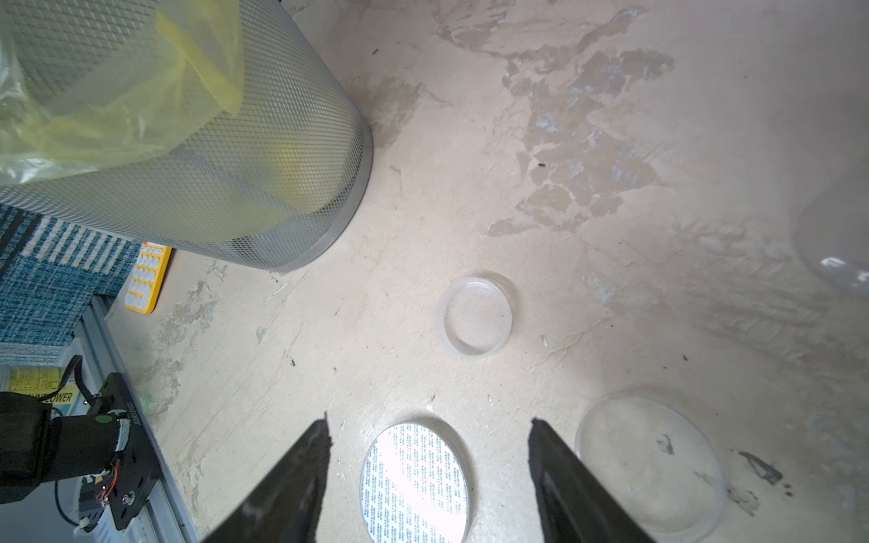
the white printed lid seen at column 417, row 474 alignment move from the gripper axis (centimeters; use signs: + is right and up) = (-1.0, -12.8)
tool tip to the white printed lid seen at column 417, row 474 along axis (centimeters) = 6.9
